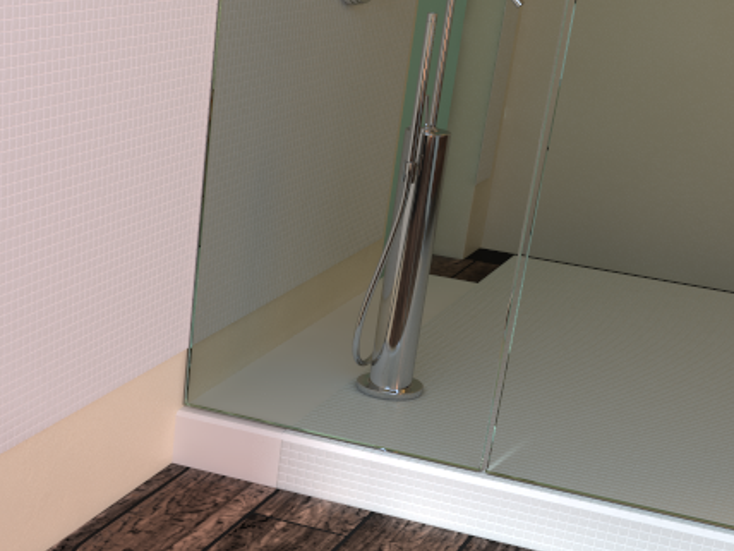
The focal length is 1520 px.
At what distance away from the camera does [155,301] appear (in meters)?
3.00

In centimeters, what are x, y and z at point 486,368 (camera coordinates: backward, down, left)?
(-300, 18, -23)

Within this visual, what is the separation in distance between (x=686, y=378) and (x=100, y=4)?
4.10ft

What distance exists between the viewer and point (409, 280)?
300 centimetres

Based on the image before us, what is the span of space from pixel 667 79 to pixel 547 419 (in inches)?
26.5

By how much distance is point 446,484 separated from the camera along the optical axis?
3.06 meters

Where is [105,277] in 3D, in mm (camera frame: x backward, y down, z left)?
(-2773, 2, 478)

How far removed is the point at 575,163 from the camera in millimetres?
2842

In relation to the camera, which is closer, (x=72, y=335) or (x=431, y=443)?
(x=72, y=335)

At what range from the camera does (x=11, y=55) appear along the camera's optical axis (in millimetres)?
2339

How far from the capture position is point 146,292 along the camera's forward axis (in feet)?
9.69

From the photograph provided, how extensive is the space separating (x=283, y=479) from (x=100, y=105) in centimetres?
95

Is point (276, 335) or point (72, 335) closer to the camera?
point (72, 335)

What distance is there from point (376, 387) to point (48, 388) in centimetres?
72

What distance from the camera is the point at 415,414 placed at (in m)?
3.07

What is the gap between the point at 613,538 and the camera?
2973 mm

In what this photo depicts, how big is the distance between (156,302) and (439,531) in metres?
0.74

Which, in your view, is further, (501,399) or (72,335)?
(501,399)

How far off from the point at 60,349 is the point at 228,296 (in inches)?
21.6

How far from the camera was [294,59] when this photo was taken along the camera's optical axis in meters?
2.98

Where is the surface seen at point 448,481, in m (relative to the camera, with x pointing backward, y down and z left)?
(-3.06, 0.41, -0.16)
